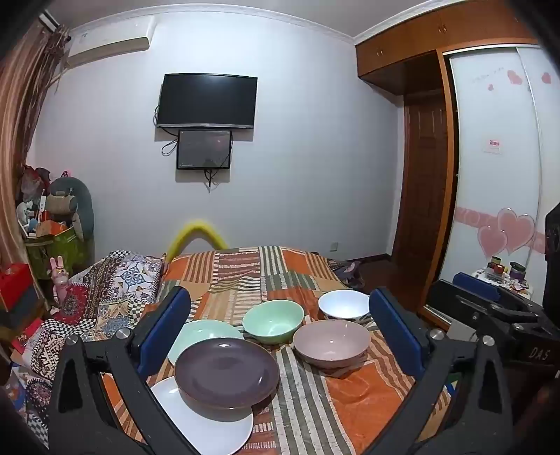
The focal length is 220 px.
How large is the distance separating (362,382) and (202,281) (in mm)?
663

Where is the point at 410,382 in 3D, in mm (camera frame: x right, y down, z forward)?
(254, 307, 281)

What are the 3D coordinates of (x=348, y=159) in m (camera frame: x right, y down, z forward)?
(0.641, -0.635, 1.916)

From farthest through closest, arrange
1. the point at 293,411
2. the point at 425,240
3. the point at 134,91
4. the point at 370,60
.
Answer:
the point at 425,240
the point at 370,60
the point at 134,91
the point at 293,411

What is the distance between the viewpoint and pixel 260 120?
1.54 metres

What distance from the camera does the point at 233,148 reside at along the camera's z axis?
5.013 ft

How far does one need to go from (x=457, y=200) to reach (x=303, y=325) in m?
1.30

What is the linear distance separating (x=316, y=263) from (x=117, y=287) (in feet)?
2.81

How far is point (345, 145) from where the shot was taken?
1868 millimetres

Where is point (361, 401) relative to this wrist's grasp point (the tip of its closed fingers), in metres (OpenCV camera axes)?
(0.138, 0.266, 0.128)

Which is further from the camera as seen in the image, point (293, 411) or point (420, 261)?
point (420, 261)

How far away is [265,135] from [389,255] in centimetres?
198.9

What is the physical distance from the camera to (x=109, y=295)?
23.20 inches

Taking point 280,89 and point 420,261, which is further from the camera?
point 420,261

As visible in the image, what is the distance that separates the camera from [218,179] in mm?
1546

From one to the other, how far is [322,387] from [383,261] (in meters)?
2.38

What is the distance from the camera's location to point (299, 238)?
1.93 m

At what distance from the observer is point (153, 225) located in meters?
1.44

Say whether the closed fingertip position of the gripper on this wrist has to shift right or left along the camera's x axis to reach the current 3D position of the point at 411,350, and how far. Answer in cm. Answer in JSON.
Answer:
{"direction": "right", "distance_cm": 5.2}

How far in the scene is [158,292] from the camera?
69.5cm

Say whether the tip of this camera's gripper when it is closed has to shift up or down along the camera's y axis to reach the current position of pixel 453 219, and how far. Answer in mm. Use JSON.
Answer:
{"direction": "up", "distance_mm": 79}

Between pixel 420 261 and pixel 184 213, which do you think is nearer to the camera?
pixel 184 213

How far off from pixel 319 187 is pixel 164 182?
4.217 ft

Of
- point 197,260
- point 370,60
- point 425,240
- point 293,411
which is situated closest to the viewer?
point 293,411

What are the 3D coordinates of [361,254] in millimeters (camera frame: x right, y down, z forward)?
(901, 322, 2291)

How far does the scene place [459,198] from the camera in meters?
1.04

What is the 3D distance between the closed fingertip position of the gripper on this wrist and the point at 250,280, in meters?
0.66
